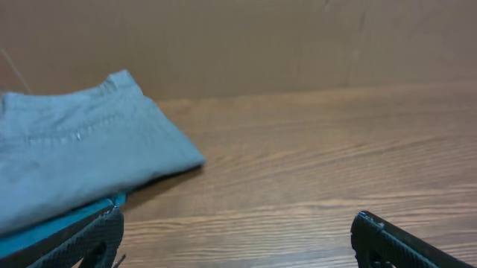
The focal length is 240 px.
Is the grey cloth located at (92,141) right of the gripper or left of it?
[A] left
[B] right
A

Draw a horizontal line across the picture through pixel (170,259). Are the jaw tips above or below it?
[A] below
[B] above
B

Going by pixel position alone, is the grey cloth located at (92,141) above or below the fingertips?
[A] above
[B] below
A

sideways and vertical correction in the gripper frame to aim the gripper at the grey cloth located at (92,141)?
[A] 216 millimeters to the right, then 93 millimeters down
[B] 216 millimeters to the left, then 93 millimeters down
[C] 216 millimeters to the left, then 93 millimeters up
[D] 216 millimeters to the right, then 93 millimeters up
B

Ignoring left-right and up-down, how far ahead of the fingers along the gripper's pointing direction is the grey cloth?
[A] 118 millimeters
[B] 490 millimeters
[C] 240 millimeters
C

